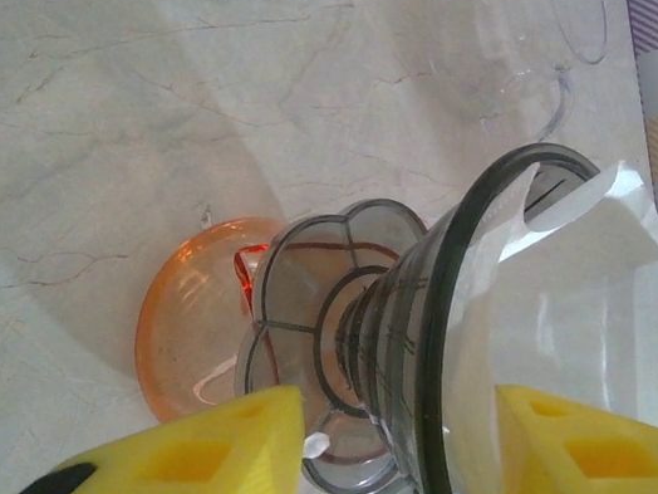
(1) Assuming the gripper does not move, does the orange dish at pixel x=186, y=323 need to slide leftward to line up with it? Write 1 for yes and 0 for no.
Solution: 0
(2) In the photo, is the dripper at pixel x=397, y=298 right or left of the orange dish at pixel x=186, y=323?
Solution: right
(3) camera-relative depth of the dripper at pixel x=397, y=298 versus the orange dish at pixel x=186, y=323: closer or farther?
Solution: closer
